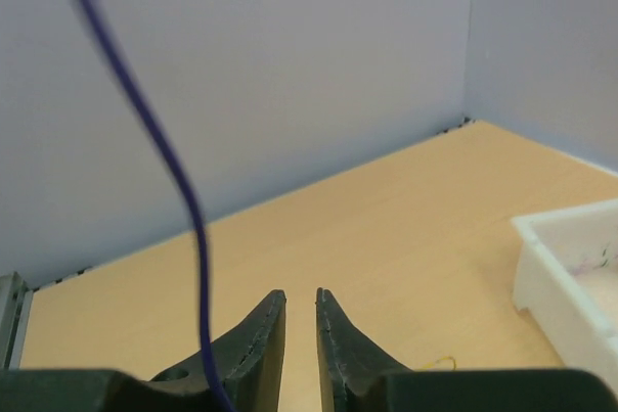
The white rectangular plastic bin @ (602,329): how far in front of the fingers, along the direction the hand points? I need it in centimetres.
3.7 centimetres.
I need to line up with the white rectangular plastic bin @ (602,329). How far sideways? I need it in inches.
7.2 inches right.
